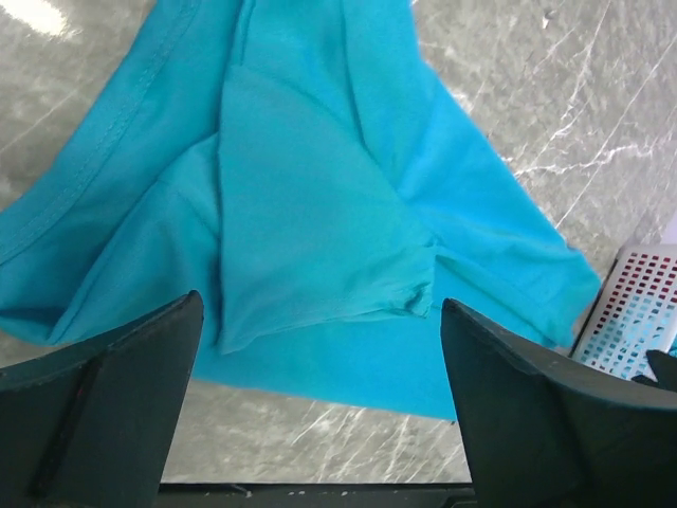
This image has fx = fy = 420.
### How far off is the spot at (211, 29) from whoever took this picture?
Maybe 180 mm.

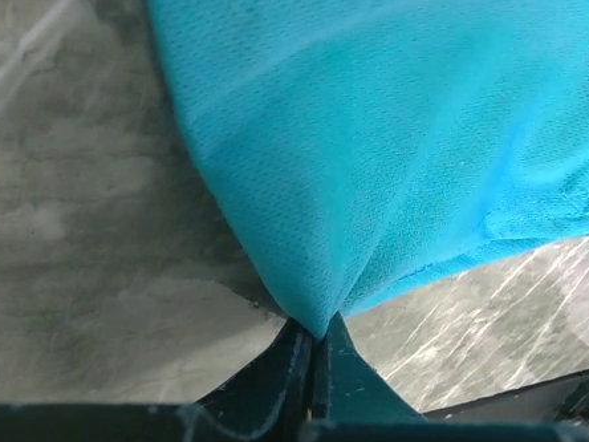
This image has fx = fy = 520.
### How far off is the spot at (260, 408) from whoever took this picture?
Maybe 77 mm.

